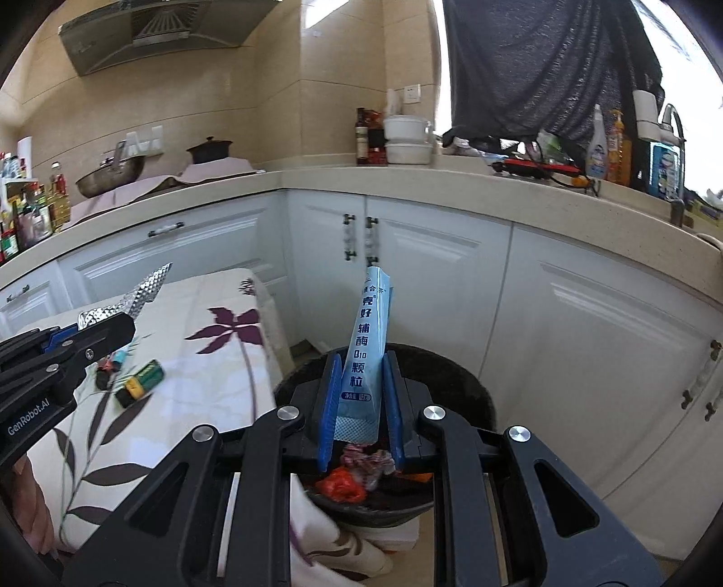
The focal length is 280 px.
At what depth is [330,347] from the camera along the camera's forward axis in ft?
3.25

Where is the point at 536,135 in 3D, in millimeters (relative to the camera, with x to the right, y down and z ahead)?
(575, -515, 684)

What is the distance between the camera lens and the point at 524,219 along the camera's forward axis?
0.34m

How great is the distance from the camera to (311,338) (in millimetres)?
1100

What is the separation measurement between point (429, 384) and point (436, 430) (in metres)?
0.35

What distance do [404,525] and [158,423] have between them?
40.5 cm

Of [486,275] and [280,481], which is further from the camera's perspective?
[486,275]

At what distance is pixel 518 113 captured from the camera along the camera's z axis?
2.409 ft

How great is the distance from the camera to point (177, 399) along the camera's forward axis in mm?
221

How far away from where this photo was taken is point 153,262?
25.61 inches

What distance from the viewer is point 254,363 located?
0.28 meters

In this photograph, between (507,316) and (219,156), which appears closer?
(507,316)

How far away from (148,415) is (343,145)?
3.572 feet

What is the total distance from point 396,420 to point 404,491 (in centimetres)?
33.2

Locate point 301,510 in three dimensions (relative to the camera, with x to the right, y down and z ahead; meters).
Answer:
(-0.042, 0.149, 0.142)

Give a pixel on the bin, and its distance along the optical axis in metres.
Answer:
[457,384], 0.357 metres

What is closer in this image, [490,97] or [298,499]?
[298,499]

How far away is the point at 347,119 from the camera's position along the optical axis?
0.98m

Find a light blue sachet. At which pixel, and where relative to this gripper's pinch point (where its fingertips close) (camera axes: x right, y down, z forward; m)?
(368, 348), offset (0.001, -0.012, -0.011)
